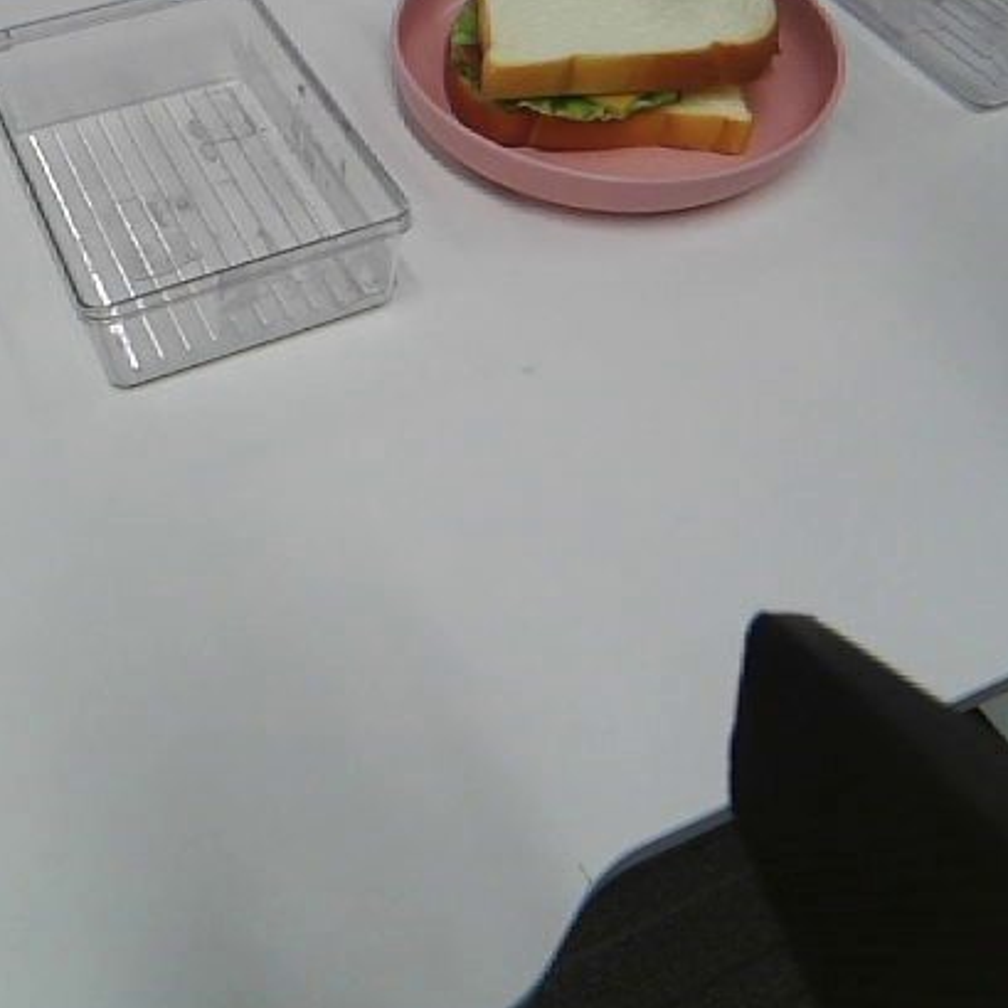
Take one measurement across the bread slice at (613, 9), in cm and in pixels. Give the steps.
Actual span ≈ 13.1 cm
Edges: (481, 15), (772, 4)
Span in pixels = √((772 − 481)² + (15 − 4)²) = 291 px
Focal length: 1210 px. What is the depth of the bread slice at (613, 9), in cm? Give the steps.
Depth = focal length × actual span / span in pixels = 1210 × 13.1 / 291 = 54.5 cm
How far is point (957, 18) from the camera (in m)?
0.576
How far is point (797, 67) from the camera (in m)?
0.577
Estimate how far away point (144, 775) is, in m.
0.370
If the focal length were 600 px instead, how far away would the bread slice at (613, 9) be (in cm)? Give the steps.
Depth = focal length × actual span / span in pixels = 600 × 13.1 / 291 = 27.0 cm
